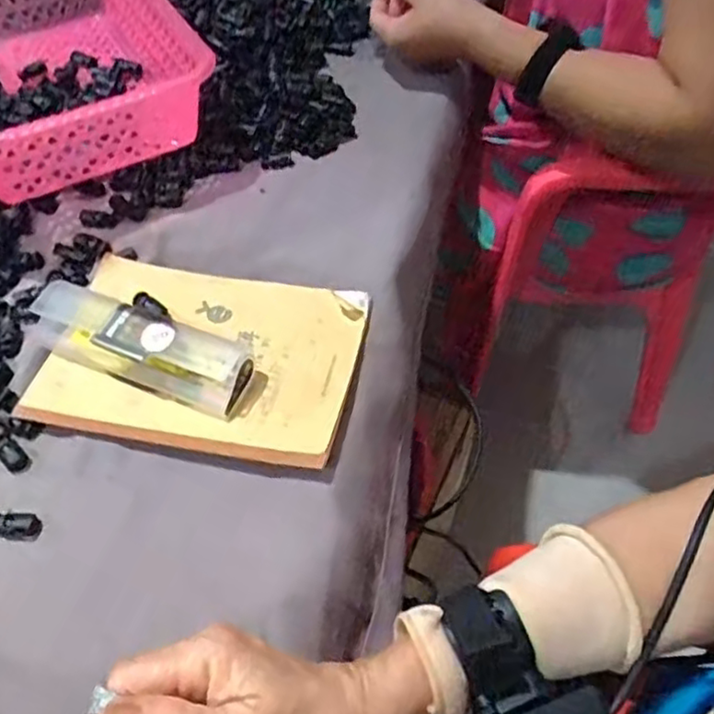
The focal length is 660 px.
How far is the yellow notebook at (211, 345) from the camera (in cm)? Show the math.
Endpoints: (31, 333), (351, 385)
True span: about 22.7 cm
Span in pixels = sqrt((351 - 31)^2 + (385 - 333)^2) = 324 px
Distance from the camera = focal length * true span / span in pixels = 660 * 22.7 / 324 = 46.2 cm
